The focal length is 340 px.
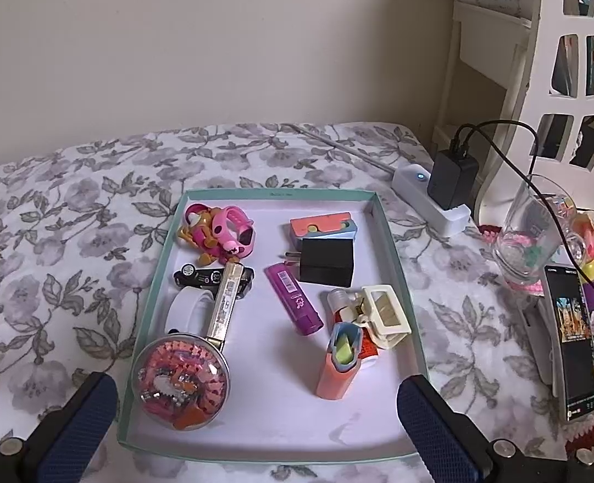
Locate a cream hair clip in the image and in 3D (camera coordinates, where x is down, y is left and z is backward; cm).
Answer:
(382,315), at (6.0, -7.3, -27.3)

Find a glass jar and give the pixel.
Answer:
(526,240)

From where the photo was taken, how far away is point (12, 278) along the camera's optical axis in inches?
12.25

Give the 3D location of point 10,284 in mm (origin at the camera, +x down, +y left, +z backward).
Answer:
(44, 350, -304)

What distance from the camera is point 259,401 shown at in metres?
0.24

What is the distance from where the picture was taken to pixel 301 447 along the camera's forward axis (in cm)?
21.5

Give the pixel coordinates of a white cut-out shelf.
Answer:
(589, 54)

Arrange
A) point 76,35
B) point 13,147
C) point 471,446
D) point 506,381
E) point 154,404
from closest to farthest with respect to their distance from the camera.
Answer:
point 471,446
point 154,404
point 506,381
point 76,35
point 13,147

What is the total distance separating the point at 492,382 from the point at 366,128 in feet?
1.57

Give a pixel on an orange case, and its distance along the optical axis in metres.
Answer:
(339,365), 0.196 metres

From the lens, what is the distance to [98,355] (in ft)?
0.84

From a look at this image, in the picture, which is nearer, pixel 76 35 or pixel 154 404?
pixel 154 404

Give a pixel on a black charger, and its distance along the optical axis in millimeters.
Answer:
(325,263), 310 millimeters

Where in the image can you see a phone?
(572,339)

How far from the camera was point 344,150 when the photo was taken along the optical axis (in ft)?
1.73

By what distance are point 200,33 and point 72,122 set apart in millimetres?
313

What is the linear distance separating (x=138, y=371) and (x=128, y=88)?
0.54 meters

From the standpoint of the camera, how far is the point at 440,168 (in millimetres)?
368

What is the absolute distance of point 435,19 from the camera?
0.50 metres

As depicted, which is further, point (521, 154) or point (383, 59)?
point (383, 59)

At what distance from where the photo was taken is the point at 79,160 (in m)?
0.51

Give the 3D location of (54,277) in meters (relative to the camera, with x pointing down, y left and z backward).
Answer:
(0.036, 0.279, -0.318)

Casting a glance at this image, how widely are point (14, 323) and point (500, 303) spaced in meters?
0.54
